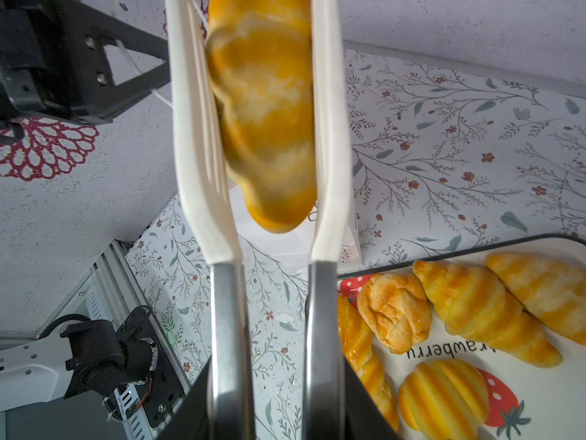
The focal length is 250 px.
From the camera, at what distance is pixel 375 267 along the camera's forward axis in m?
0.39

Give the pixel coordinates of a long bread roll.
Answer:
(263, 125)

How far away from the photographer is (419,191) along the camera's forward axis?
1.337 ft

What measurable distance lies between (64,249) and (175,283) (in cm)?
29.7

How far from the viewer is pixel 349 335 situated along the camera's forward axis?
0.33 meters

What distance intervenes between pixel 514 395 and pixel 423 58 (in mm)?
535

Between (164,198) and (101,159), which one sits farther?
(164,198)

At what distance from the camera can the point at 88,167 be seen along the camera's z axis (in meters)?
0.50

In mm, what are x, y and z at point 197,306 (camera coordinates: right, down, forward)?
(-183, 153, 461)

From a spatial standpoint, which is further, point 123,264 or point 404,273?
point 123,264

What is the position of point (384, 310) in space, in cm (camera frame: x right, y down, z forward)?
(11.5, 10.8, 32.5)

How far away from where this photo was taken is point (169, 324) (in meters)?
0.47

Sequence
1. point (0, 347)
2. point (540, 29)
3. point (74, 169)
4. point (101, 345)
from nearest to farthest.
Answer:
1. point (101, 345)
2. point (540, 29)
3. point (74, 169)
4. point (0, 347)

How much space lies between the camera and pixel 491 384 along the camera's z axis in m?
0.30

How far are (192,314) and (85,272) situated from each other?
37.0 cm

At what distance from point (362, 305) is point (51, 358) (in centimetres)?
39.8

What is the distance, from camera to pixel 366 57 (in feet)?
1.83

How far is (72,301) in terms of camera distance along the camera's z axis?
0.58 m
